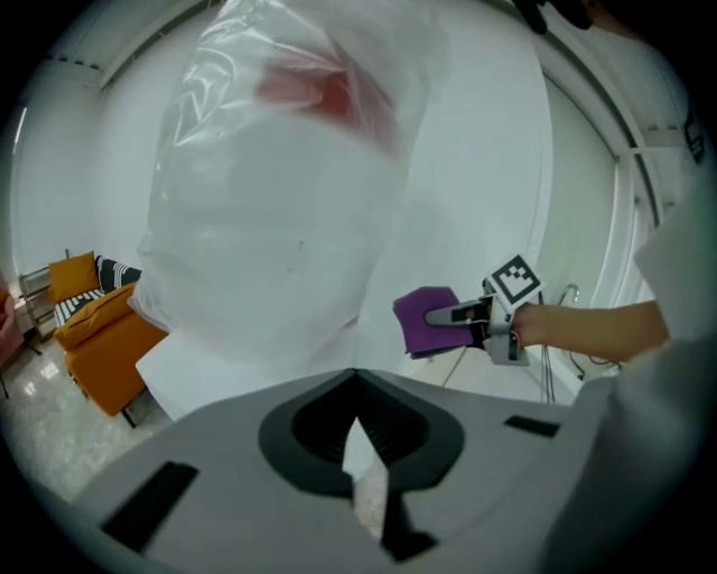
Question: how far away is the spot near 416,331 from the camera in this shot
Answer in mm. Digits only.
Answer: 292

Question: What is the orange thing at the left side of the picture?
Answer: It is a piece of orange upholstered seating, such as a sofa or armchair.

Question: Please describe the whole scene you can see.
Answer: A large clear plastic bag with something red showing in it fills the upper middle of a bright, white-walled room. On the right, an arm with a gripper device carrying a black-and-white square marker holds a purple item. Orange seating with striped and orange cushions stands on a shiny floor at the left.

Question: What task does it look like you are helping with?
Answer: It looks like I'm helping handle a clear plastic bag and a purple item, perhaps to pack the item into the bag.

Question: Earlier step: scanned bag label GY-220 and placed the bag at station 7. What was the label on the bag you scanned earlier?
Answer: The bag's label was GY-220.

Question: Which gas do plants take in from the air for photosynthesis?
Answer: Plants take in carbon dioxide for photosynthesis.

